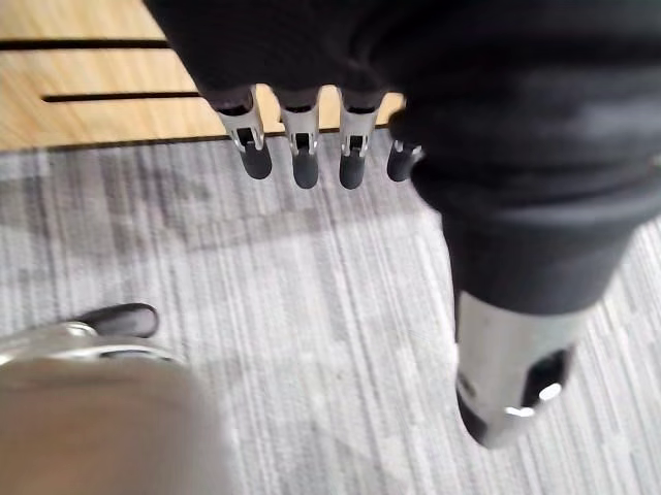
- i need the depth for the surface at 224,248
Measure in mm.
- 567 millimeters
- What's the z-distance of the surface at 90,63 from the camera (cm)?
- 31.3 centimeters
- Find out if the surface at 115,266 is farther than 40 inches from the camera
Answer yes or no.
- no
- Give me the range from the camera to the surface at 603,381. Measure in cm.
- 78.6 centimeters
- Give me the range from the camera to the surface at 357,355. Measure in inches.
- 23.7 inches
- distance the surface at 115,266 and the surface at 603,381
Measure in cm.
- 110.5 centimeters
